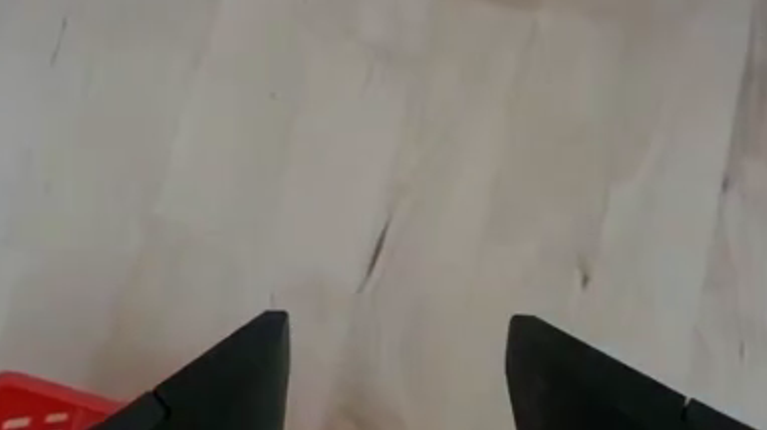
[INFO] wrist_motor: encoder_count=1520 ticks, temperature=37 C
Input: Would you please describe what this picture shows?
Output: Two black gripper fingers are seen over a pale wooden surface with dark grain marks, with part of a red plastic object in the bottom-left corner.
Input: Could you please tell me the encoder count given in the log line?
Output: 1520 ticks
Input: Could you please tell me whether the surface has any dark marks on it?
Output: Yes, it does.
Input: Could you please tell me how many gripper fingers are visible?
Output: Two
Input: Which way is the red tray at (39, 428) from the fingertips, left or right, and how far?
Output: 11.9 cm to the left
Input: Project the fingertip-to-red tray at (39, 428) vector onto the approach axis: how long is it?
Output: 10.1 cm
